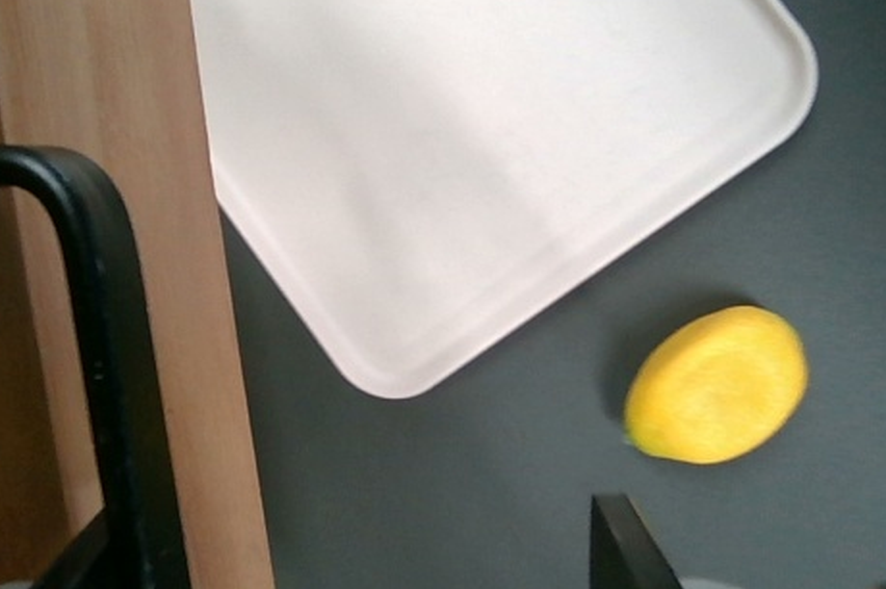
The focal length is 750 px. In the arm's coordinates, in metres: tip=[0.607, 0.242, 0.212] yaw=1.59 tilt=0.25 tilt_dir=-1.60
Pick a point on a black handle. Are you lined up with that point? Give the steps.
Black handle: pixel (112, 347)
Spot straight below the gripper: (506, 306)
Gap right in the picture ≈ -0.030 m
Gap up in the picture ≈ 0.042 m, after correcting for the viewing angle (in raw pixels, the point is below the landing spot)
Picture right, in the arm's axes = (cos(yaw), sin(yaw)) = (cos(1.59), sin(1.59)) = (-0.019, 1.000)
Picture up, in the arm's axes = (-sin(yaw), cos(yaw)) = (-1.000, -0.019)
Move = gap right * picture right + gap up * picture up = -0.030 * (-0.019, 1.000) + 0.042 * (-1.000, -0.019) = (-0.041, -0.031) m
New position = tip + move = (0.607, 0.242) + (-0.041, -0.031) = (0.566, 0.211) m
Length of the move = sqrt((-0.041)^2 + (-0.031)^2) = 0.051 m
Lined up (within 0.02 m)? 0.051 >= 0.02, so no
